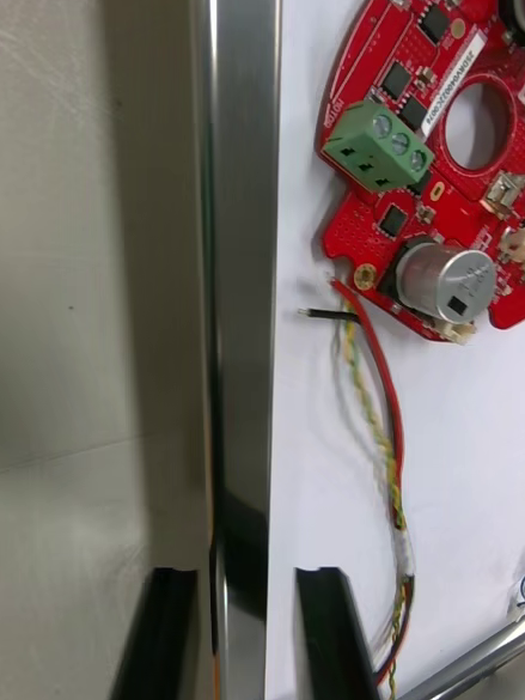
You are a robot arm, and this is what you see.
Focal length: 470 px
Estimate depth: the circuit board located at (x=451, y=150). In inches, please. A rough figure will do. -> about 4 inches
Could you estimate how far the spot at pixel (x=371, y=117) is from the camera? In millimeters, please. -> about 88 millimeters
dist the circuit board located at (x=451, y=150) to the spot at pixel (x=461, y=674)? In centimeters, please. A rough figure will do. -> about 24 centimeters
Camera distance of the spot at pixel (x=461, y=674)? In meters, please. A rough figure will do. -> about 0.23 meters
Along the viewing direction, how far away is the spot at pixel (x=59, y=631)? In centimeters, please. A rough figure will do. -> about 11 centimeters
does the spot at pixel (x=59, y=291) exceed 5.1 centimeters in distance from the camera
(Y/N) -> Y
